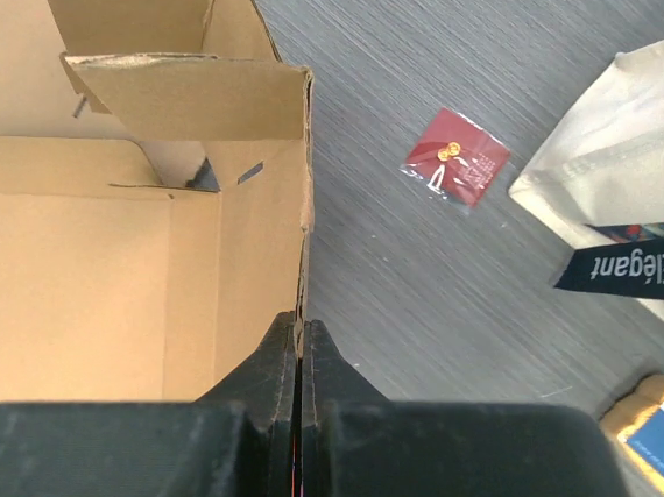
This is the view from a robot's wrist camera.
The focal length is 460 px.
If you ran np.flipud on the photo, which side would the cardboard at pixel [92, 282] appear on, left or right? Answer: Left.
Where, right or left, would the small red packet at pixel [458, 157] be in a left-right mirrored copy of the picture? Answer: Left.
Suppose a fan blew on the cardboard at pixel [92, 282] from the side that faces the centre of the picture. Which way would it get pushed, right or left? Answer: Left.
